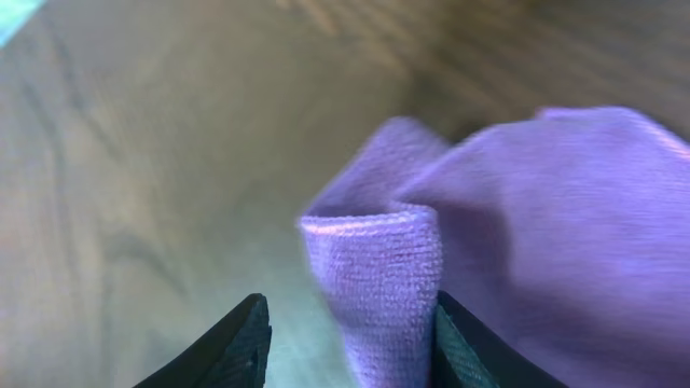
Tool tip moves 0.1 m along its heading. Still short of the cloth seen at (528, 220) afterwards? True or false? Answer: false
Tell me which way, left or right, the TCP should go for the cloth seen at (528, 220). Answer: right
